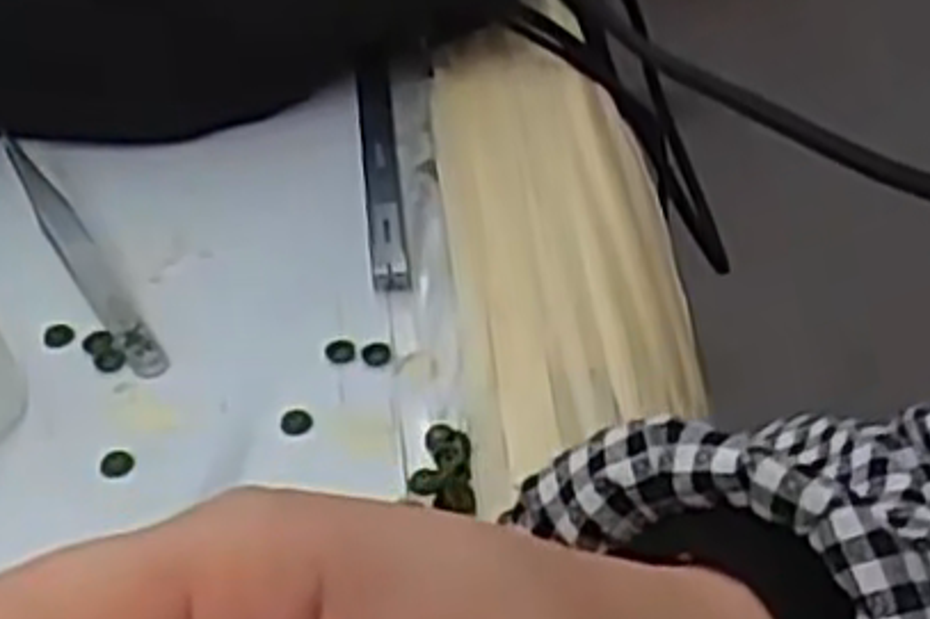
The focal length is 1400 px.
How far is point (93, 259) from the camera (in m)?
0.43
